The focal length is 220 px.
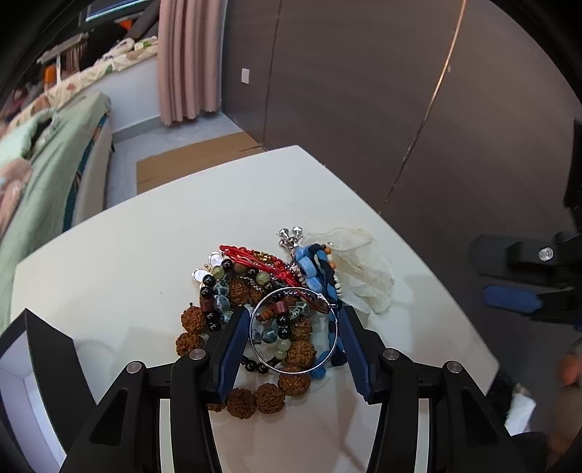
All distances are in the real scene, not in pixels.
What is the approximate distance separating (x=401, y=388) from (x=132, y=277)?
19.3 cm

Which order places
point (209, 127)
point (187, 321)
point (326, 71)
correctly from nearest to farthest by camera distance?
point (187, 321) < point (326, 71) < point (209, 127)

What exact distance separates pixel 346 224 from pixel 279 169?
106 mm

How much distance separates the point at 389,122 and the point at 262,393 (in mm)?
624

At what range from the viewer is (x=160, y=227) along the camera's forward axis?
0.182 m

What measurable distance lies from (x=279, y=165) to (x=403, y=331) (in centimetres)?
22.0

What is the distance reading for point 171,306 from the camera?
0.144m

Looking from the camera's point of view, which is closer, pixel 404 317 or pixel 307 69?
pixel 404 317

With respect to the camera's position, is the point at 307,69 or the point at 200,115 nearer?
the point at 307,69

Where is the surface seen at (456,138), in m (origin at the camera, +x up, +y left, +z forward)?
(0.253, -0.362, 0.348)

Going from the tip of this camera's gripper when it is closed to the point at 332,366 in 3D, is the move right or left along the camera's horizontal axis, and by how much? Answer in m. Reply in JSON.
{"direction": "right", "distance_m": 0.027}

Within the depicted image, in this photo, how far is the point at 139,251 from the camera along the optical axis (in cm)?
16.5

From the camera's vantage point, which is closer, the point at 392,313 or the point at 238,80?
the point at 392,313

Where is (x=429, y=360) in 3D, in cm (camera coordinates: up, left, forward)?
(-8.4, -10.7, 13.7)

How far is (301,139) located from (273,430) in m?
0.914

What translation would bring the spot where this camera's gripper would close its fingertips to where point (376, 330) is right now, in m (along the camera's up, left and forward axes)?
(-0.023, -0.062, 0.021)

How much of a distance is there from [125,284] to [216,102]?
1.613 meters

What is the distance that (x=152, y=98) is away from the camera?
40.44 inches

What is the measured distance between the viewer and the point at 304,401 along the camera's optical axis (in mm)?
119

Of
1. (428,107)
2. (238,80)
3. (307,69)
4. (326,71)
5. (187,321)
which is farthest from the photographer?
(238,80)

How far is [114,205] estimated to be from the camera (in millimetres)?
766

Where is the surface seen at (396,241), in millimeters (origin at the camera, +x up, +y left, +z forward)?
(11, -101, 203)

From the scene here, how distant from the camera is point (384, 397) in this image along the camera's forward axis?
61mm

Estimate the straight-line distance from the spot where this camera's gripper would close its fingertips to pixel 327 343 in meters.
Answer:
0.033

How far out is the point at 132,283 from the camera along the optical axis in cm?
14.7

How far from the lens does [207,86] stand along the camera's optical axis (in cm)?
111.1

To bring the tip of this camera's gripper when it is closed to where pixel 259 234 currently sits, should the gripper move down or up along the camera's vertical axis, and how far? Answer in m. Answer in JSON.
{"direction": "up", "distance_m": 0.051}
